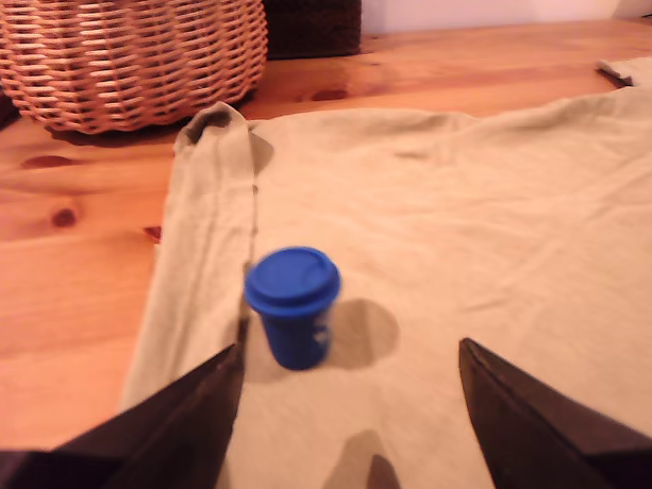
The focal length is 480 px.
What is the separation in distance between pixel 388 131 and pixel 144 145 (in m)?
0.186

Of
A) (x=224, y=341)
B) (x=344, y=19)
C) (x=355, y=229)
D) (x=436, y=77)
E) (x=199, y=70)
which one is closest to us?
(x=224, y=341)

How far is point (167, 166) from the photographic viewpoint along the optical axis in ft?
1.118

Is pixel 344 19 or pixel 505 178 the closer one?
pixel 505 178

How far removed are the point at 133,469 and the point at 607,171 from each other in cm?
32.5

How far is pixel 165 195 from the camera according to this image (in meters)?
0.308

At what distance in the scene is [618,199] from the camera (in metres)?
0.281

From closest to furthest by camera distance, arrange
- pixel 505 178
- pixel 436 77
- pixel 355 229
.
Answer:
pixel 355 229
pixel 505 178
pixel 436 77

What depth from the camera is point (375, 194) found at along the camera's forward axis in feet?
0.968

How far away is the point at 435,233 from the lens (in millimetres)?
260

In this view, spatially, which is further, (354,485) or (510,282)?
(510,282)

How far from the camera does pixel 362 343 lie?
19.7 centimetres

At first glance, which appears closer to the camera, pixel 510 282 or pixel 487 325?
pixel 487 325

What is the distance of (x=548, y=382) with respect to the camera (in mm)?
179

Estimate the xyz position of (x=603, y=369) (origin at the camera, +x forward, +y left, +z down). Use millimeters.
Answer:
(183, -106, 48)

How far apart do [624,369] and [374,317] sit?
9.8 centimetres

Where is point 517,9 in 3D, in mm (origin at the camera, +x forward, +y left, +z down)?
(639, -253, -312)

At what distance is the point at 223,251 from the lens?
0.245 metres

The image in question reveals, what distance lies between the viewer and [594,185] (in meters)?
0.295

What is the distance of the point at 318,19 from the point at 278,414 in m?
0.467

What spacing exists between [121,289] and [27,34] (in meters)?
0.202

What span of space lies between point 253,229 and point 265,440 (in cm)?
12.9

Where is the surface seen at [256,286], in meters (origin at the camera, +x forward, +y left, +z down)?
(0.170, 0.024, 0.015)
